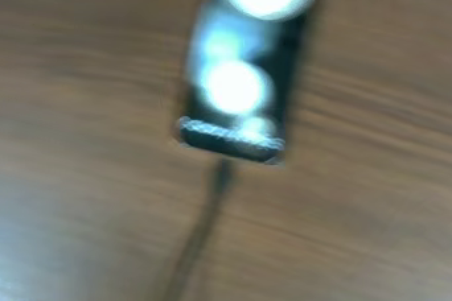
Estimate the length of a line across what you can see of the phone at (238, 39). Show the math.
Actual size ≈ 7.4 cm
Opposite edges: (193, 30), (300, 53)
Size in pixels = √((300 - 193)² + (53 - 30)²) = 109 px
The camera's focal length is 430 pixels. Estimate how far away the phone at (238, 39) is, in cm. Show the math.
Distance from the camera = focal length · actual size / size in pixels = 430 · 7.4 / 109 = 29.2 cm
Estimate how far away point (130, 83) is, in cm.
29.3
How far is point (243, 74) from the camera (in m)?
0.283
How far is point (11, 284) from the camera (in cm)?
30.1
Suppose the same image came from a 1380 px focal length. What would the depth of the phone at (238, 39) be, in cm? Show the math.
Distance from the camera = focal length · actual size / size in pixels = 1380 · 7.4 / 109 = 93.7 cm
